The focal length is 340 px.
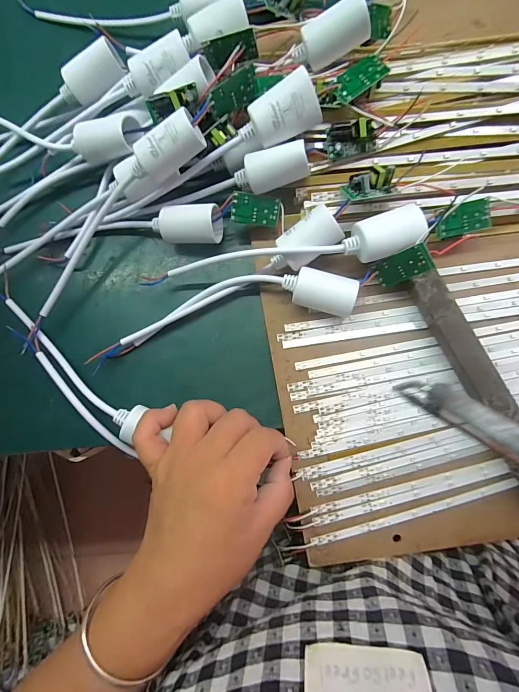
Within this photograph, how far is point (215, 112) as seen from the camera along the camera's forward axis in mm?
234

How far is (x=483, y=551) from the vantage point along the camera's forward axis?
273 millimetres

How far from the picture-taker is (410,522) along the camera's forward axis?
0.800 feet

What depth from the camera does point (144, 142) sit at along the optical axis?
0.220m

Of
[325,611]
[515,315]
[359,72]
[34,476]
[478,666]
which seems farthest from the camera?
[34,476]

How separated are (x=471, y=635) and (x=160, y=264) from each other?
308 millimetres

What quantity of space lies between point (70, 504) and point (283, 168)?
3.807ft

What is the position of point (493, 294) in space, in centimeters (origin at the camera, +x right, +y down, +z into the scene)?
(17.7, -3.9, 25.4)

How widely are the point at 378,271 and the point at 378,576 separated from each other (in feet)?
0.675

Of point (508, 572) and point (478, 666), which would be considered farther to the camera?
point (508, 572)

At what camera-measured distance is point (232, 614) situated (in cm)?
22.8

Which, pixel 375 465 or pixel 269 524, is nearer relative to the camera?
pixel 269 524

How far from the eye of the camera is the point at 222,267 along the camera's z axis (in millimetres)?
276

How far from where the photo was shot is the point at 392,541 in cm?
24.4

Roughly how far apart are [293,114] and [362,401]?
0.203 meters

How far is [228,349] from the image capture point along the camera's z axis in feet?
0.881

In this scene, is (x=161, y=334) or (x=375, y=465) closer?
(x=375, y=465)

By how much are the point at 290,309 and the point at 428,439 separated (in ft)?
0.463

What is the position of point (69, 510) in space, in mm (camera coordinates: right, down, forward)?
(-577, 500, 1021)

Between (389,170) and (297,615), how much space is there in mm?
289

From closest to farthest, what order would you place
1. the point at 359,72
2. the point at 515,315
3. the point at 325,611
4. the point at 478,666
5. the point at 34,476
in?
1. the point at 478,666
2. the point at 325,611
3. the point at 359,72
4. the point at 515,315
5. the point at 34,476

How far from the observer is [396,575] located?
0.229 meters

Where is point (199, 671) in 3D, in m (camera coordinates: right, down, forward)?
(-0.033, 0.175, 0.181)
